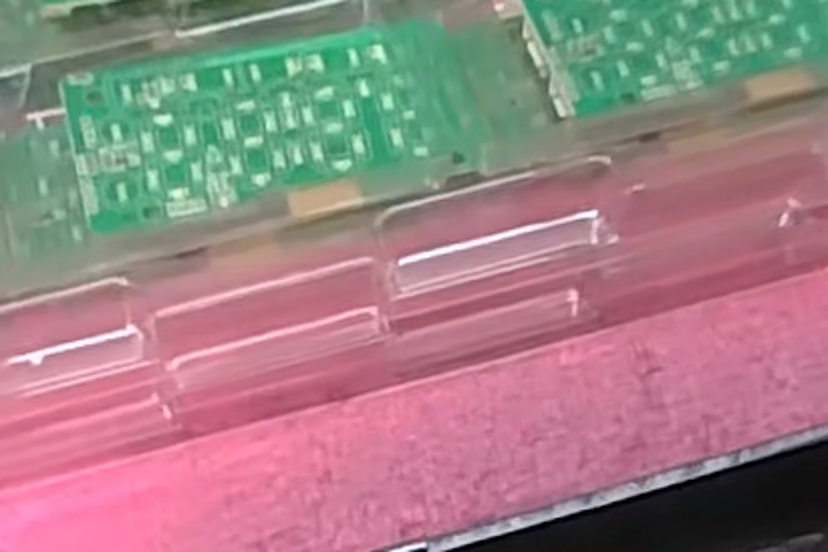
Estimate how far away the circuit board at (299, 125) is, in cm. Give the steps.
Endpoints: (72, 162), (473, 96)
Real size ≈ 9.6 cm
Size in pixels = sqrt((473 - 72)^2 + (162 - 96)^2) = 406 px
Focal length ≈ 1220 px
Depth = focal length * real size / size in pixels = 1220 * 9.6 / 406 = 28.8 cm
